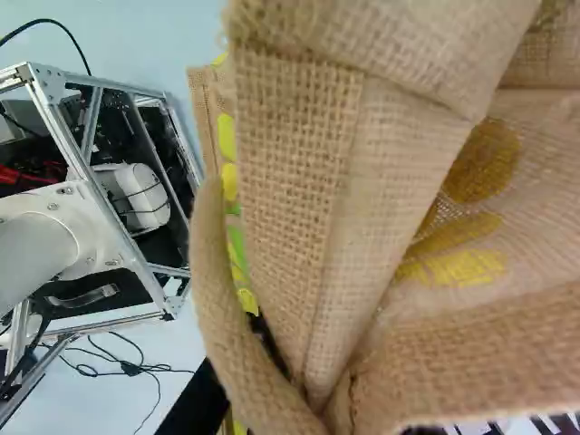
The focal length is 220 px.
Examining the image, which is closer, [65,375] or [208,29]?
[208,29]

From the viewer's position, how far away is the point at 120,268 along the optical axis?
0.497 metres

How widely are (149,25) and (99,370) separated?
1.890 meters

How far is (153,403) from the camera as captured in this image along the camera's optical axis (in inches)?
60.63

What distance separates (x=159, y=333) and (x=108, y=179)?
1128mm

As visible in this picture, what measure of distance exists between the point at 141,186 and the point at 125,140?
0.153 metres

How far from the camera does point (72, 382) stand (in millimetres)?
1385

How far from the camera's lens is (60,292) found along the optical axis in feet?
1.652

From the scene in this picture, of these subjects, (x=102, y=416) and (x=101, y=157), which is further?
(x=102, y=416)

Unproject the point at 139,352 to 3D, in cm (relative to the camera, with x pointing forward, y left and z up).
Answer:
(132.2, 97.7, -78.1)

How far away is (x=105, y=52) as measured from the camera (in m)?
0.715

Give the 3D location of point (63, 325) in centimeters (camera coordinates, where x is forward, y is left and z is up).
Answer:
(54.0, 60.0, -25.6)

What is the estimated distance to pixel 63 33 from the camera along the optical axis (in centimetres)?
67.5

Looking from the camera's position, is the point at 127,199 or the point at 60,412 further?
the point at 60,412

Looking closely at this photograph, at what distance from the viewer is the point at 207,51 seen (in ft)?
2.445

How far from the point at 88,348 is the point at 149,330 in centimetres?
43.0

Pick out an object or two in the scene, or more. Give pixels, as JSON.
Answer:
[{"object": "bag", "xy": [299, 181]}]

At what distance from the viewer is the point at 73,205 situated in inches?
15.33
